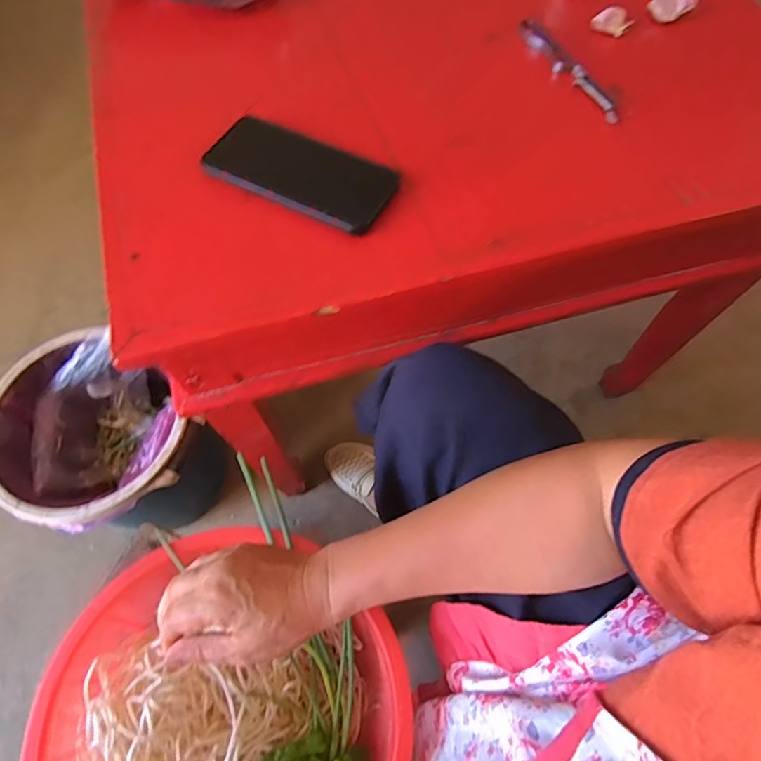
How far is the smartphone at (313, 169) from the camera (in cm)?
43.1
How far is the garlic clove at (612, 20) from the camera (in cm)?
53.6
